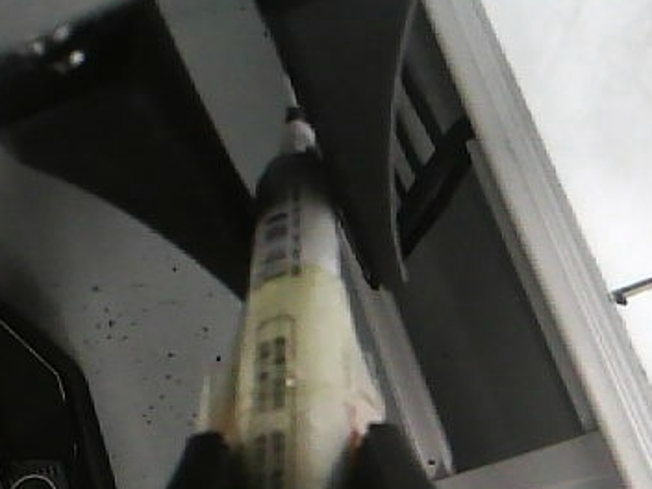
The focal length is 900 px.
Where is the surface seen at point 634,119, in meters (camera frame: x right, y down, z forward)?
(0.098, -0.040, 0.295)

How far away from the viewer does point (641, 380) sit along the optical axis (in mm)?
292

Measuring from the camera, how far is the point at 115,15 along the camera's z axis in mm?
117

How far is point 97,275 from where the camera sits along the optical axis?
3.771 ft

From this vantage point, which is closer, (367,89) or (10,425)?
(367,89)

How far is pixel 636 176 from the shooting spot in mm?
294

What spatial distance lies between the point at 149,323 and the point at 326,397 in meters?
1.05

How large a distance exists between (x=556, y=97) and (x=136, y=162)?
215mm

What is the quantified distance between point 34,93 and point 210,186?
0.03 meters

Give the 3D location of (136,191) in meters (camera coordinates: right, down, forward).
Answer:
(-0.028, -0.008, 0.133)

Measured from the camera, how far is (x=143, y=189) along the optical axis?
0.13 meters

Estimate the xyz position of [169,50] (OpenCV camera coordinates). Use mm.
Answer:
(-25, -31, 144)

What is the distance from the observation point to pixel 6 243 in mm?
1153

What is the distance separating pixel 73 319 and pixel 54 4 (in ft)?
3.69

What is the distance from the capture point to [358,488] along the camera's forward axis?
0.317ft

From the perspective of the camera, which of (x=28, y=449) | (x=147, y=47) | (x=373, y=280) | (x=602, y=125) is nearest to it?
(x=147, y=47)

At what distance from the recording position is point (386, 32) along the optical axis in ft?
0.41

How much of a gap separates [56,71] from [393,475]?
6.6 centimetres

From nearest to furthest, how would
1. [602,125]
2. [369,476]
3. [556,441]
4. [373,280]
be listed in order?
[369,476], [373,280], [602,125], [556,441]

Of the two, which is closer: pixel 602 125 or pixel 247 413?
pixel 247 413

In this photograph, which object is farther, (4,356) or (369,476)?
(4,356)

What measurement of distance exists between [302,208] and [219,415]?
4.2cm

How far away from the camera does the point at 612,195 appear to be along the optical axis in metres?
0.30
